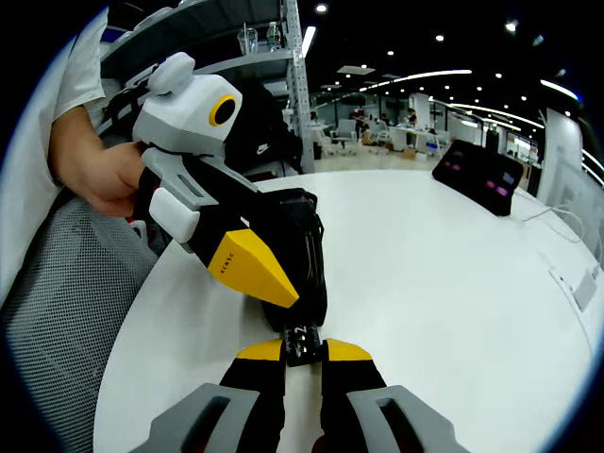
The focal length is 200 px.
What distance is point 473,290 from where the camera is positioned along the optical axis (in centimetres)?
15.3

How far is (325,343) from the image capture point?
97mm

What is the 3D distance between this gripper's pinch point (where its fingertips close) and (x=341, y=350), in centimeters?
4.1

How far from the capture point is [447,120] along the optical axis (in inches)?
145.51

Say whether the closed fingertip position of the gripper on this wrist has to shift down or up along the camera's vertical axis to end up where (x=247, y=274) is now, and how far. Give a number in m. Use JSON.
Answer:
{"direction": "up", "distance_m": 0.044}

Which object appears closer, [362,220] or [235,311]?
[235,311]

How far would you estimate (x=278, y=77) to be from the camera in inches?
40.42

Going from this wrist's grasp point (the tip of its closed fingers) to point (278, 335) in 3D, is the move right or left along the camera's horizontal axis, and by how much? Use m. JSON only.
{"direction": "left", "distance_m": 0.025}

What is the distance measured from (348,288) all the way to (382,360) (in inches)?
3.09

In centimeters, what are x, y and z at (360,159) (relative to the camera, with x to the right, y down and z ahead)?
(105.1, -150.1, 346.8)

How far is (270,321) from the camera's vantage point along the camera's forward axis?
14.1 centimetres

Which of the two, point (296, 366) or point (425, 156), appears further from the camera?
point (425, 156)

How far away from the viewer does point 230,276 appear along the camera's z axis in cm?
9.6

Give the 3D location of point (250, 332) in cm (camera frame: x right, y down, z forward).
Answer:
(-4.5, 7.8, 15.1)

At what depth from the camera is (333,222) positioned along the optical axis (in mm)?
292

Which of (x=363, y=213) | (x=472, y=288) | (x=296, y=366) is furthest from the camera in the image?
(x=363, y=213)

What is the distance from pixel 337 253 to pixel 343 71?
19.670 feet

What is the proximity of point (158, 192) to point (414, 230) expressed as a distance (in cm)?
29.0

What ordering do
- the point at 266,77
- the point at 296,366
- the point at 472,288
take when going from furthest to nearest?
the point at 266,77 > the point at 472,288 > the point at 296,366

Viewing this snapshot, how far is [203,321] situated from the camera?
0.16 meters

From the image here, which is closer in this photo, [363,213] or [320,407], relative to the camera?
[320,407]

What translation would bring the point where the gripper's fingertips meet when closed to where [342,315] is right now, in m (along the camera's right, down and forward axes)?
(0.028, 0.003, 0.034)

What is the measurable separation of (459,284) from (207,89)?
0.27 metres

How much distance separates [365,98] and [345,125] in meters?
1.48

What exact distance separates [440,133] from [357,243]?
17.616 ft

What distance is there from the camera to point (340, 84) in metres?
4.37

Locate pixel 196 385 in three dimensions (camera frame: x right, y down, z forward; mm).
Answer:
(-82, 112, 106)
